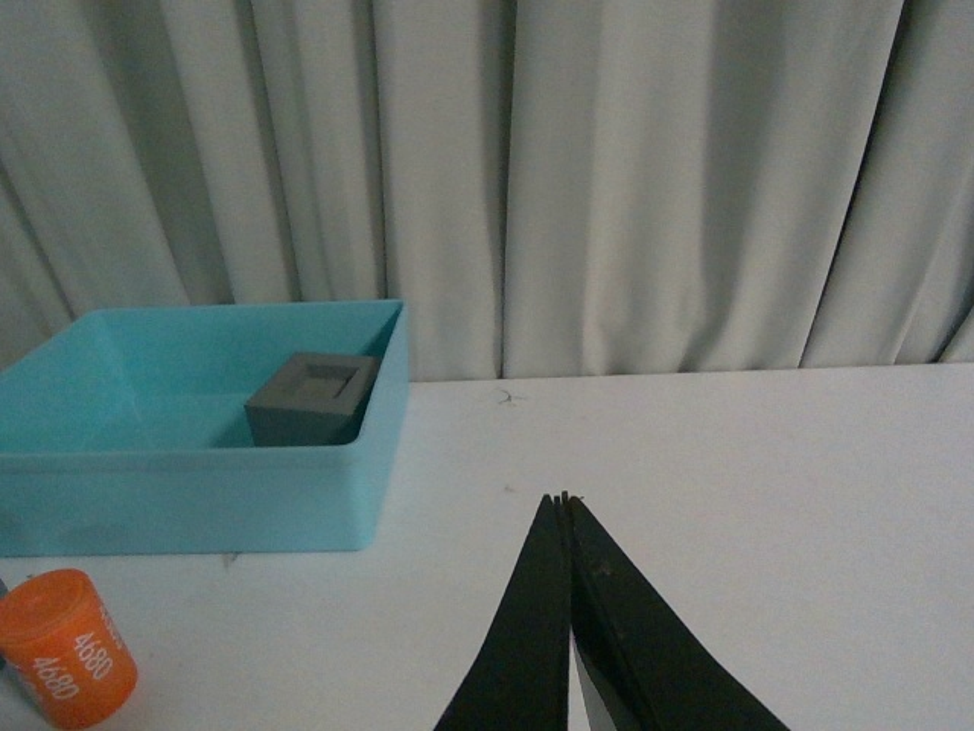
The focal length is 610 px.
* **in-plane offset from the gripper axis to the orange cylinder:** left by 9.1 in, then down by 8.7 in
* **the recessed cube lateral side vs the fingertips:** left
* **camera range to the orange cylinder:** 12.6 in
